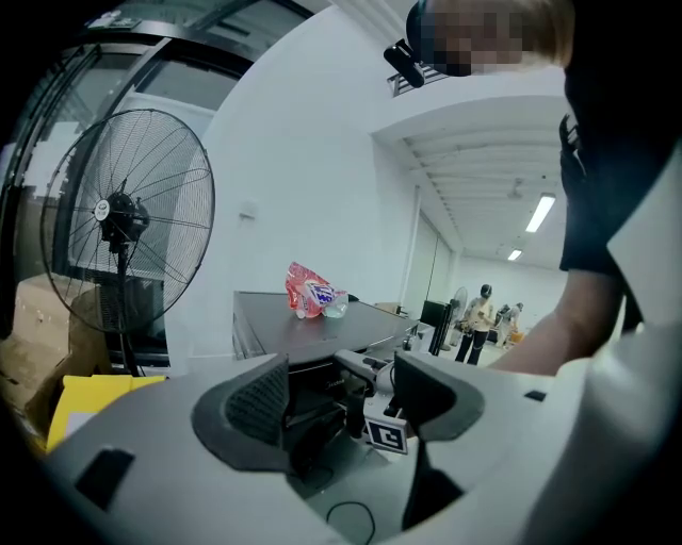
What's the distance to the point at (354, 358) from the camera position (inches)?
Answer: about 10.5 inches
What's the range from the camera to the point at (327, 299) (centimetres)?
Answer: about 51.6 centimetres
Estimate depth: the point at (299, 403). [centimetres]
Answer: about 23.2 centimetres
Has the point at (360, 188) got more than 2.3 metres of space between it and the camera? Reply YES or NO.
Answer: NO
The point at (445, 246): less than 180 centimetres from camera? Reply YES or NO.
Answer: NO
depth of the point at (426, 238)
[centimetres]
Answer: about 291.7 centimetres
